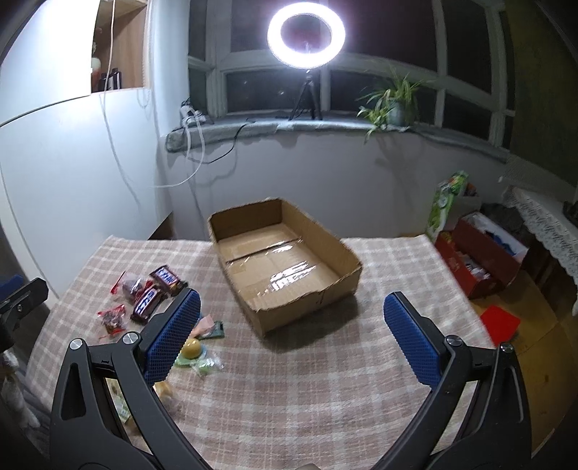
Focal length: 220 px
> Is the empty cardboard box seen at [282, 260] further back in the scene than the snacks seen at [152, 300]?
yes
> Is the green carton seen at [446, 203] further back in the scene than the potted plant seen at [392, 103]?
yes
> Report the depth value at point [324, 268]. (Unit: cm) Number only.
36.4
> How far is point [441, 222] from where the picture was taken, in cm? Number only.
74.5
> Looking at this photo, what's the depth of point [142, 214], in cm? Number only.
63.4
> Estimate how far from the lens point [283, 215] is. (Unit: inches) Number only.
19.0
